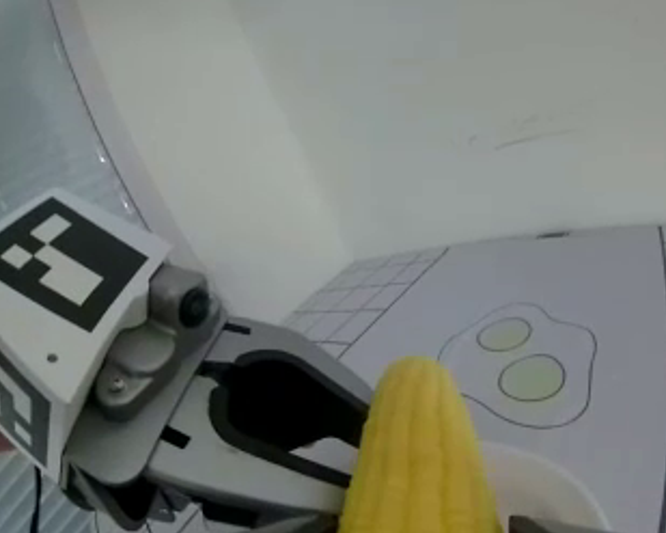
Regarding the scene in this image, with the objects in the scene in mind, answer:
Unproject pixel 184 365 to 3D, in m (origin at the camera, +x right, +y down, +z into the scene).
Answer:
(-0.065, 0.039, 0.136)

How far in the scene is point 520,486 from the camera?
0.11m

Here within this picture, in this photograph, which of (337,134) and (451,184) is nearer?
(451,184)

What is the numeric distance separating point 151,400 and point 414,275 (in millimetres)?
379

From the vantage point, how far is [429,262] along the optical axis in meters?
0.47

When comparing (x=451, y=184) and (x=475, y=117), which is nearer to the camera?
(x=475, y=117)

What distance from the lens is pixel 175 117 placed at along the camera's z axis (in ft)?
1.61

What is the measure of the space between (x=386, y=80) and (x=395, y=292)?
297mm

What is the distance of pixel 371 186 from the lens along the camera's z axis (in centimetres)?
55.4

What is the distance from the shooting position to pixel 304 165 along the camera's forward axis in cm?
62.9

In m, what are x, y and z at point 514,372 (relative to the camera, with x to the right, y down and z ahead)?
(0.124, 0.069, 0.193)

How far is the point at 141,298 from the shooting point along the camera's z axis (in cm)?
12.6

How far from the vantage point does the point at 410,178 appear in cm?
49.7

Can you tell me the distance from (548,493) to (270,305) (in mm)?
493

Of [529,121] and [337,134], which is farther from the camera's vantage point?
[337,134]

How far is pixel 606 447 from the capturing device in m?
0.11

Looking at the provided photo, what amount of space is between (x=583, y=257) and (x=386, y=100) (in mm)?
341
